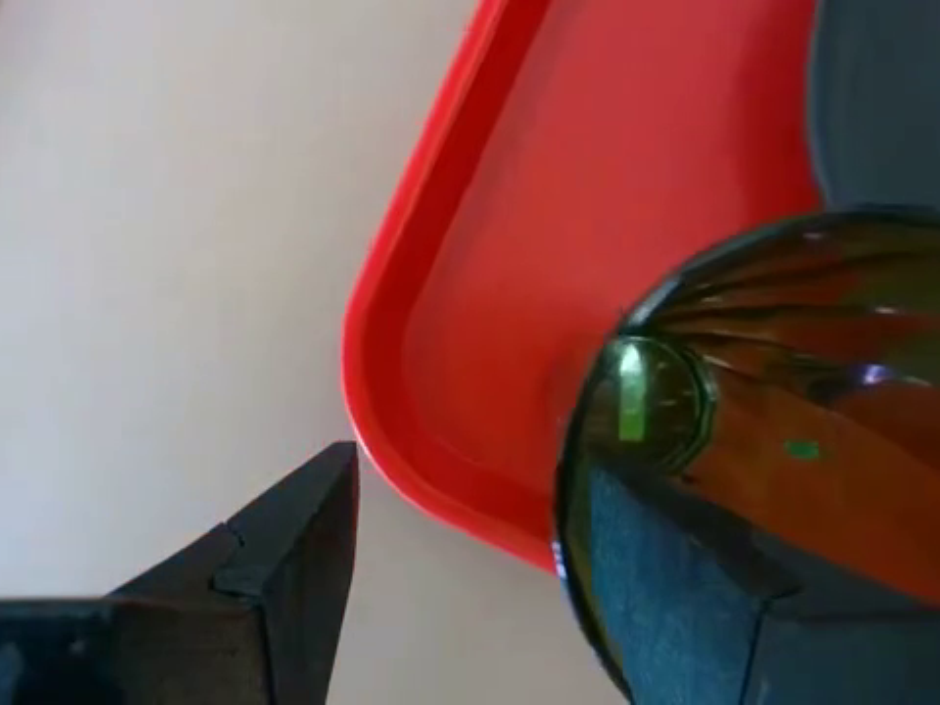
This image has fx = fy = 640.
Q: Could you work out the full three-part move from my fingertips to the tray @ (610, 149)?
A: 63 mm to the right, 49 mm up and 148 mm forward to get there.
